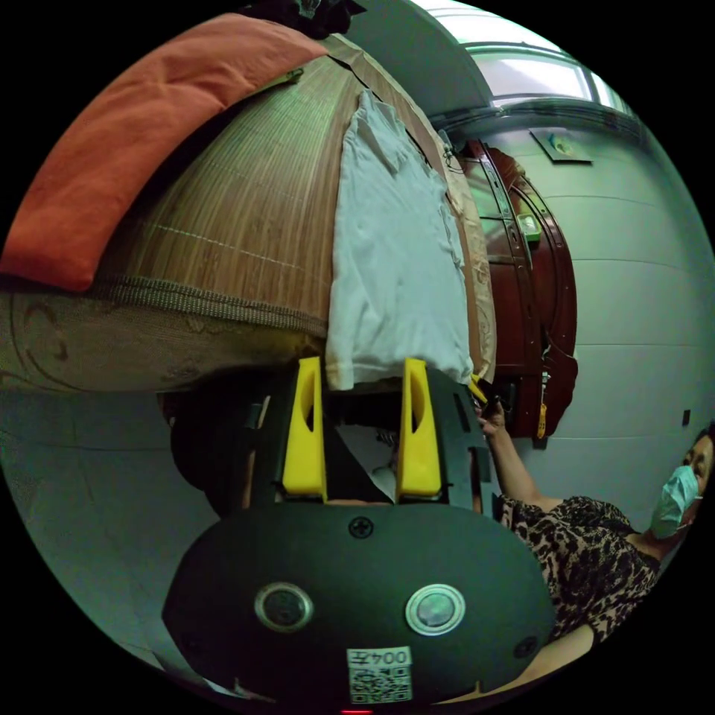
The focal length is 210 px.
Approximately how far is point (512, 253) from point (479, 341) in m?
0.761

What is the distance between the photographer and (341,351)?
0.655ft

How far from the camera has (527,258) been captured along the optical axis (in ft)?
3.445

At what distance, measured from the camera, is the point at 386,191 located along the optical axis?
321mm

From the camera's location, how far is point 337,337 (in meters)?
0.201

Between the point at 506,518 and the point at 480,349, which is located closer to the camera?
the point at 506,518

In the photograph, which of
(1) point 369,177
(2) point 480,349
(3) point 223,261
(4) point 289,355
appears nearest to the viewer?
(3) point 223,261

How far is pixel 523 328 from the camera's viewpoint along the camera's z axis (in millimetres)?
1063

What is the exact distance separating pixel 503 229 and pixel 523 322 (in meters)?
0.707

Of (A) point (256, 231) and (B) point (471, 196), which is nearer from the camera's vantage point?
(A) point (256, 231)

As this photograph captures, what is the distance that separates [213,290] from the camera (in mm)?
122

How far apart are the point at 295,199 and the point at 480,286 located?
1.215m

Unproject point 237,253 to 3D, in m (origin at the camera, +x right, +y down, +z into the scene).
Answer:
(-0.094, -0.085, 0.133)

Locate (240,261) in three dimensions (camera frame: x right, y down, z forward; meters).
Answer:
(-0.091, -0.079, 0.136)

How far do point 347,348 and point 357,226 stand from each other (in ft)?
0.568

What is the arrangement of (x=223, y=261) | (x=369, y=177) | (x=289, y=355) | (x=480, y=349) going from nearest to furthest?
1. (x=223, y=261)
2. (x=289, y=355)
3. (x=369, y=177)
4. (x=480, y=349)

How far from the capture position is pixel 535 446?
1107 mm

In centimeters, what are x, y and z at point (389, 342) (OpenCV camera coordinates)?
(4.1, -2.9, 28.7)

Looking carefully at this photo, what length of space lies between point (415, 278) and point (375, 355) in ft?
0.705

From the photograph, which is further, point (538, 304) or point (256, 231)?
point (538, 304)

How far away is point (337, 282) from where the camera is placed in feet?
0.679

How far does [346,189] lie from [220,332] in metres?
0.243

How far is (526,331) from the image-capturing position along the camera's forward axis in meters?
1.054
